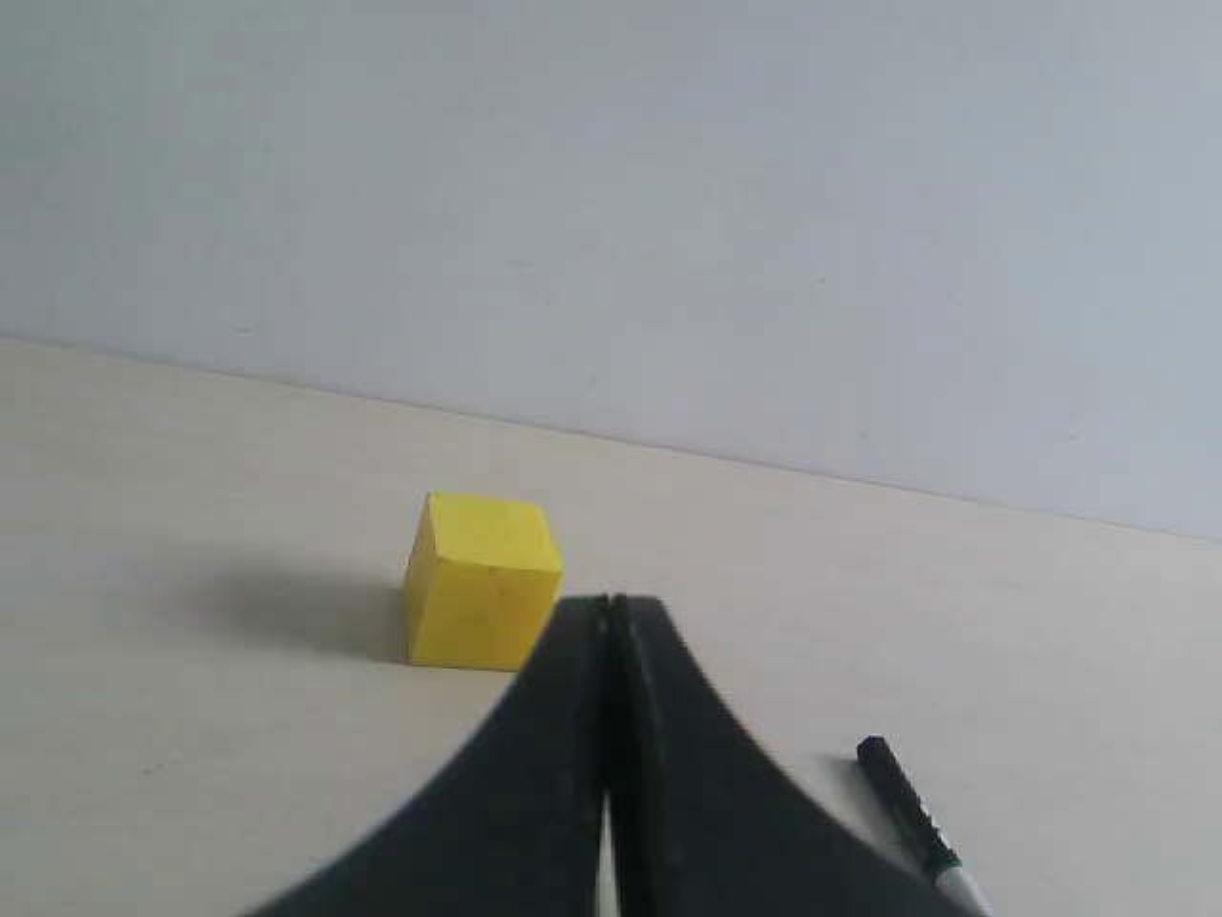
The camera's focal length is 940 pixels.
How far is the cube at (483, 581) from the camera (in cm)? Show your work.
True size ≈ 8.3 cm
Endpoints: (477, 668), (489, 500)
Apparent size = √((489 - 477)² + (668 - 500)²) = 168 px
Distance from the camera = focal length × true size / apparent size = 940 × 8.3 / 168 = 46.4 cm
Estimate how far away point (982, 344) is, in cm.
76.2
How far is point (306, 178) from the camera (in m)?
0.617
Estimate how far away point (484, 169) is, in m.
0.635
